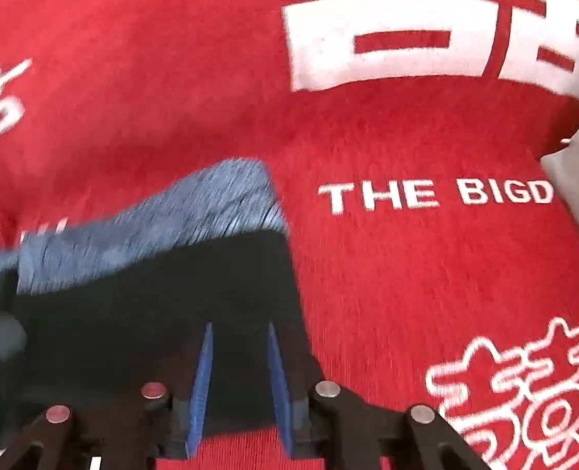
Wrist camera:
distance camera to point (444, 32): 0.192m
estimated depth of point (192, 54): 0.188m
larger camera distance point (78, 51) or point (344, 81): Point (344, 81)
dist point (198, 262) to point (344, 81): 0.176m
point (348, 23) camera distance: 0.186m
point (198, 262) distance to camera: 0.212m
